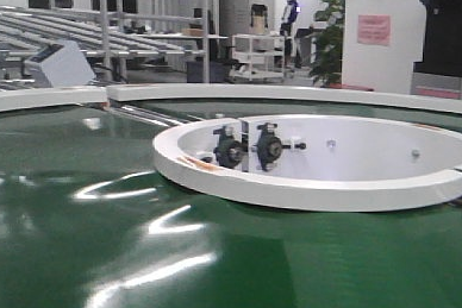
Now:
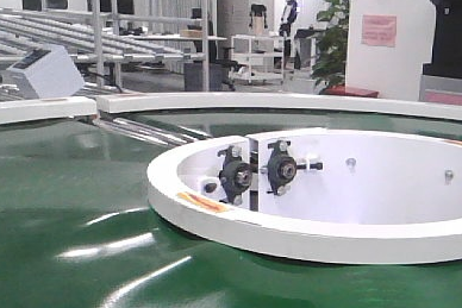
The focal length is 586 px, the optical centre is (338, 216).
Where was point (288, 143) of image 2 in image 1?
[275, 125]
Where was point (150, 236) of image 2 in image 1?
[154, 190]
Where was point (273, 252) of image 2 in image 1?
[253, 201]
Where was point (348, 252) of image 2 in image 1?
[313, 201]
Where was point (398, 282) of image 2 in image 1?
[351, 223]
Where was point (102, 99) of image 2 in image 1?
[112, 88]
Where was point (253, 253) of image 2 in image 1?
[237, 203]
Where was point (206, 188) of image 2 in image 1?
[203, 159]
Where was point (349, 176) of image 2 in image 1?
[329, 156]
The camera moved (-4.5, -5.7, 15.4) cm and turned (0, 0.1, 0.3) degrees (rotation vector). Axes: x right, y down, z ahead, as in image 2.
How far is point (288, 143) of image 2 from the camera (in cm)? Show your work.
In image 1: (275, 125)
Lens distortion: small
With the camera's turn undone = (275, 125) rotated by (0, -0.1, -0.3) degrees = (273, 125)
Disparity in y = 125 - 143 = -18 px
Pixels from centre = 125 - 216 = -91 px
Depth = (focal length * move down - pixels from centre * move ahead) / disparity = (586 * (-5.7) - (-91) * 15.4) / (-18) = (-3340.2 - (-1401.4)) / (-18) = -1938.8 / (-18) = 107.7 cm
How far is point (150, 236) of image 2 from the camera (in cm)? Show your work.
In image 1: (154, 190)
Lens distortion: small
With the camera's turn undone = (154, 190) rotated by (0, -0.1, -0.3) degrees = (153, 191)
Disparity in y = 191 - 236 = -45 px
Pixels from centre = 191 - 216 = -25 px
Depth = (focal length * move down - pixels from centre * move ahead) / disparity = (586 * (-5.7) - (-25) * 15.4) / (-45) = (-3340.2 - (-385)) / (-45) = -2955.2 / (-45) = 65.7 cm
